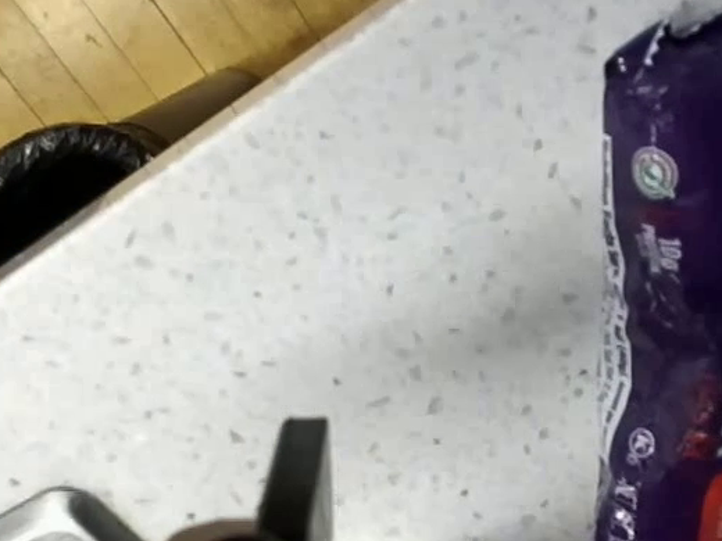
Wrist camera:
**From this vantage point, how far off is the spot at (632, 455) in m? Leave out the unit.**
0.197

**From this vantage point, how far off is the white speckled countertop at pixel (404, 307) in m? Leave out the unit.**
0.210

**From this vantage point, how far off is the spot at (135, 25) in m? Leave out the unit.**
1.056

**From this vantage point, how far off is the spot at (593, 505) in m? Leave out the unit.**
0.225

